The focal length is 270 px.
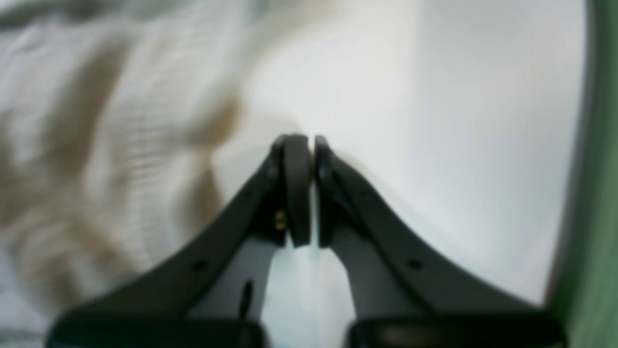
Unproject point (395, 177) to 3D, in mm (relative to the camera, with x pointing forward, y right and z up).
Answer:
(123, 40, -1)

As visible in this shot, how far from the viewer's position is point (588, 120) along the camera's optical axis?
13.2 centimetres

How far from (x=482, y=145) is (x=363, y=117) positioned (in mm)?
60

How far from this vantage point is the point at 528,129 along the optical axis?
0.423 ft

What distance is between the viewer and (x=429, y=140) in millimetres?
124

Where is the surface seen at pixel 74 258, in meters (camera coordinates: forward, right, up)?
(0.109, -0.098, -0.035)

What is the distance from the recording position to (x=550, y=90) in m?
0.13

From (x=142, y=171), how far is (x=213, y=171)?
29mm

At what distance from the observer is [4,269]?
106mm

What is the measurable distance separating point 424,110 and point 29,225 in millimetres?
177

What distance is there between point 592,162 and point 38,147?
0.843 feet

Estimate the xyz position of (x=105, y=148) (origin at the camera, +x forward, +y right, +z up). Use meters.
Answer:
(0.109, -0.085, 0.011)

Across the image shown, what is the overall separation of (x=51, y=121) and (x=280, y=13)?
0.10m

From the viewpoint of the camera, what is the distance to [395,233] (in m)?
0.07

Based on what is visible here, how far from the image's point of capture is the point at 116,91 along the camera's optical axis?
10.9cm

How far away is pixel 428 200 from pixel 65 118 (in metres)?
0.16

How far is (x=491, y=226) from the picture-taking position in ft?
0.42

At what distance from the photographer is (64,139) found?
0.11 meters
